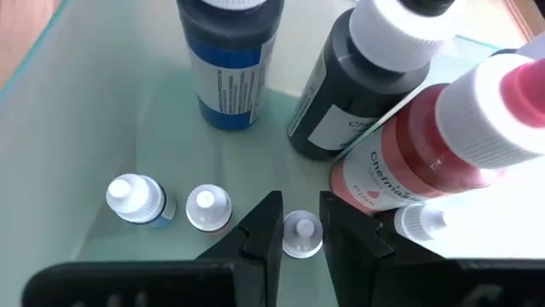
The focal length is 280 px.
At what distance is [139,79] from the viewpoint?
0.160m

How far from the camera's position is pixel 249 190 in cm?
15.0

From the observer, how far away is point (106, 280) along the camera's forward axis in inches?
1.41

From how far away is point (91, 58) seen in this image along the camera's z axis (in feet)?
0.521

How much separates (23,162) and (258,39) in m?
0.135

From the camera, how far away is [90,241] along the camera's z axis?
13.0 cm

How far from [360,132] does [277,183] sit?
55 mm

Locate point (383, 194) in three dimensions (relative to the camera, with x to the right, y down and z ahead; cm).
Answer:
(4.4, 1.7, 11.5)

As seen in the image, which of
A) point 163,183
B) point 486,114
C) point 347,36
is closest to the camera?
point 486,114

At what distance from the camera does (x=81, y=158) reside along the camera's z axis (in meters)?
0.141

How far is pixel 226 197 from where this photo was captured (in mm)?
108

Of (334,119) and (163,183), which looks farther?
(163,183)

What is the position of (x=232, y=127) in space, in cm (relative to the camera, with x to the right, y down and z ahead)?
(-2.4, -1.5, 15.2)

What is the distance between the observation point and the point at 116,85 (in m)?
0.156

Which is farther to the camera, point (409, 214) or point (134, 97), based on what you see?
point (134, 97)

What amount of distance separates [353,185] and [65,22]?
0.621 feet

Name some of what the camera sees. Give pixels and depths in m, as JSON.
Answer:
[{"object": "white-capped bottle", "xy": [300, 234], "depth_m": 0.097}]
